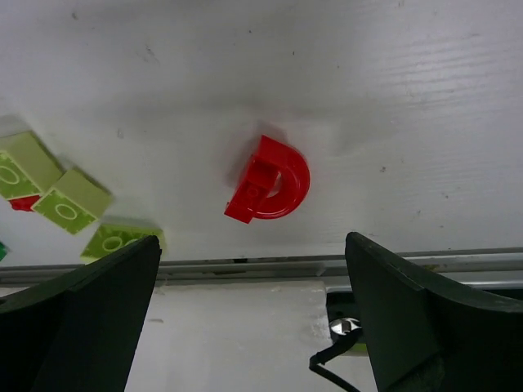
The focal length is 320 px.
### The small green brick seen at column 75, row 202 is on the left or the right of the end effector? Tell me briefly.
The answer is left.

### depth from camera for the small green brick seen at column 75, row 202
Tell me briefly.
That's 191mm.

